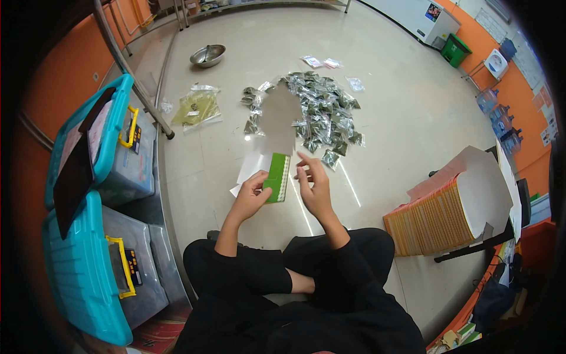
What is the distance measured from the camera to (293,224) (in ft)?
2.168

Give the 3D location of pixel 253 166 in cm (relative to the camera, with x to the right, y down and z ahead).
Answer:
(-10.1, -4.2, 56.1)

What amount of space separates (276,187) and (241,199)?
3.26 inches

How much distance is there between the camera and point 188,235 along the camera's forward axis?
0.565 metres

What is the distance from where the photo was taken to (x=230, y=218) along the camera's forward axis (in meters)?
0.357

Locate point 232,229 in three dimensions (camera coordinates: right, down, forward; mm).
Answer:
(-112, 103, 354)

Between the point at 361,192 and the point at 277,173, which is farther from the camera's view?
the point at 361,192

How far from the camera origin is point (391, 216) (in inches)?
23.16

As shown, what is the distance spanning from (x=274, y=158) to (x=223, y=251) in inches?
8.90

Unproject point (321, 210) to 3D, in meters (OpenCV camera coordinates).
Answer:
(0.070, 0.062, 0.356)

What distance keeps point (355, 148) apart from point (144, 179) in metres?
0.819

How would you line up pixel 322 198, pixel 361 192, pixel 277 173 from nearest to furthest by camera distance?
1. pixel 322 198
2. pixel 277 173
3. pixel 361 192

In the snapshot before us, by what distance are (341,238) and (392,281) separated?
0.442 metres

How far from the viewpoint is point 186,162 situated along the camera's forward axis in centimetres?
67.4

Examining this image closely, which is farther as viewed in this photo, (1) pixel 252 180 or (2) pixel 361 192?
(2) pixel 361 192

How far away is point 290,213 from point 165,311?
1.867 feet

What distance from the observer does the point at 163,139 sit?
0.687 metres

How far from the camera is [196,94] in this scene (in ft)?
2.552

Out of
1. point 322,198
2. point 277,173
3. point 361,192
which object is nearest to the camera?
point 322,198

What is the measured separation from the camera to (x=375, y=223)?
0.646 metres

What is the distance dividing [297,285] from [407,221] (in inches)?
16.39

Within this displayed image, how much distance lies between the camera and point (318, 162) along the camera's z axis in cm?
37.8
